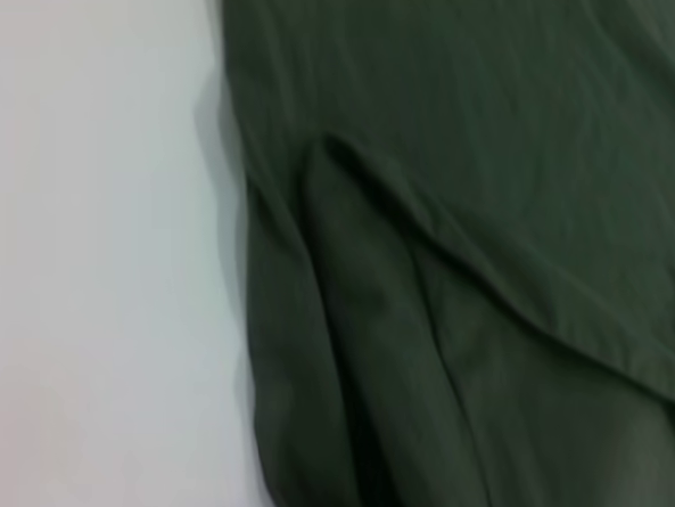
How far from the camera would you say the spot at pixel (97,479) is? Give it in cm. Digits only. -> 17.7
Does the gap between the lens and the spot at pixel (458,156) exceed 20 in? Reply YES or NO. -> NO
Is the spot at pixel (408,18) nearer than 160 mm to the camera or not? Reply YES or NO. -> NO
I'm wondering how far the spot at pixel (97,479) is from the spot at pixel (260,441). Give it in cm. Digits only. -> 4.5
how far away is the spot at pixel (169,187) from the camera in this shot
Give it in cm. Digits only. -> 22.2
